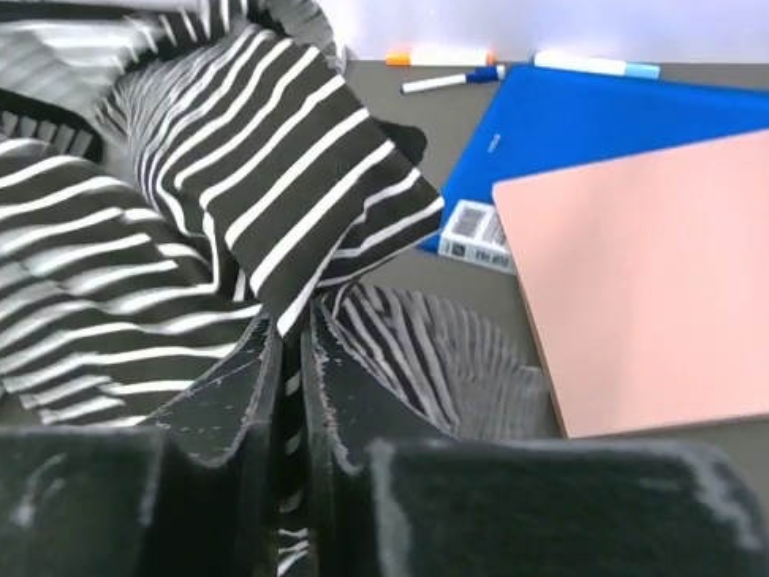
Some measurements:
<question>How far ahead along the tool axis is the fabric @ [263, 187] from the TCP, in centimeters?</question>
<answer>About 2.0 cm.</answer>
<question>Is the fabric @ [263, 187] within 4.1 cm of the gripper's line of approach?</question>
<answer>Yes.</answer>
